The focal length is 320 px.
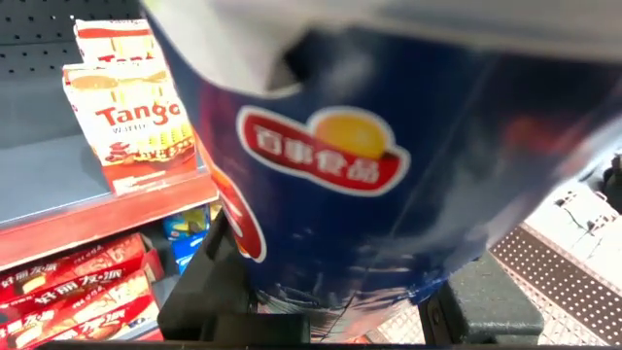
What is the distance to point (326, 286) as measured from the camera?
6.8 centimetres

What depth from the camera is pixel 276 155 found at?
1.76 inches

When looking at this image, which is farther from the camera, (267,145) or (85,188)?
(85,188)

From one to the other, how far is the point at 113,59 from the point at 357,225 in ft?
1.339

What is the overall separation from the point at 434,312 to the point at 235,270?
0.053 m

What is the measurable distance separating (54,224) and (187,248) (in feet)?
1.018

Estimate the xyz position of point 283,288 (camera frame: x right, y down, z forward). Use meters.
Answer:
(-0.006, 0.027, 0.074)

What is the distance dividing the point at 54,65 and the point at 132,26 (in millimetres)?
214

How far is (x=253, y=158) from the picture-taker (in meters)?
0.047

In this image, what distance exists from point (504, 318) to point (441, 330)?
0.052 feet

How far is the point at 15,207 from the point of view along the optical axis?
33.2cm

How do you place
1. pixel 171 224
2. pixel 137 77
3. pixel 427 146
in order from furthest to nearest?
pixel 171 224
pixel 137 77
pixel 427 146

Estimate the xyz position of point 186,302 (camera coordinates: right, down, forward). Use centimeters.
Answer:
(-2.9, 3.0, 7.4)

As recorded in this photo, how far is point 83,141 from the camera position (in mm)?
410

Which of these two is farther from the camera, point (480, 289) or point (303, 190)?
point (480, 289)

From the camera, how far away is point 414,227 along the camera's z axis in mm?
51

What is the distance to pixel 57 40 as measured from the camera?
0.463 m

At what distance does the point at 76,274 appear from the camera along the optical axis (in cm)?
57.6

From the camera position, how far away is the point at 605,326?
470mm

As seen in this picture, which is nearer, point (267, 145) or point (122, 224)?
point (267, 145)

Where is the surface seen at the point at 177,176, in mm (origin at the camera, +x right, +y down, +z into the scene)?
(-159, 5, 387)

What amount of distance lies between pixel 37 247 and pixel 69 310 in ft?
0.919

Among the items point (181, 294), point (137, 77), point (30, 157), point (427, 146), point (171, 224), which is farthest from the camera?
point (171, 224)
